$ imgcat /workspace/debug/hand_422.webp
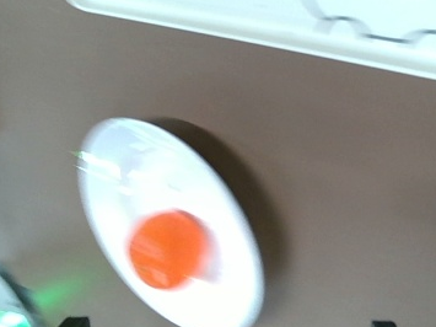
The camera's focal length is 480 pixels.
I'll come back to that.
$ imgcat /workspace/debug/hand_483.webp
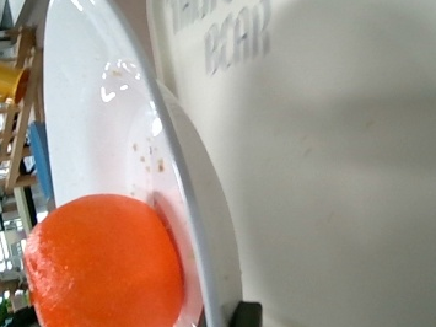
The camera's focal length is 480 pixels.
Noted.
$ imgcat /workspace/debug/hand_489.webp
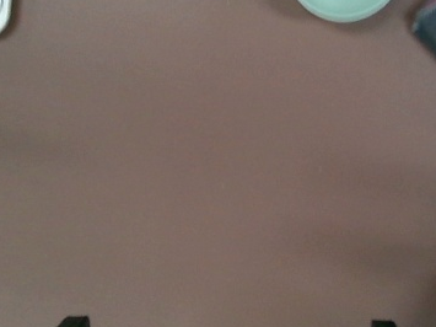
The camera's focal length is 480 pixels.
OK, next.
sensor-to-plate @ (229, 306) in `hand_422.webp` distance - 421 mm
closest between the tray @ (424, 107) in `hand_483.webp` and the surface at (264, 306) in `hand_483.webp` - the tray @ (424, 107) in `hand_483.webp`
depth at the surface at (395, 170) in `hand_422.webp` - 296 mm
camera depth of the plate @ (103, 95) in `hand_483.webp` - 232 mm
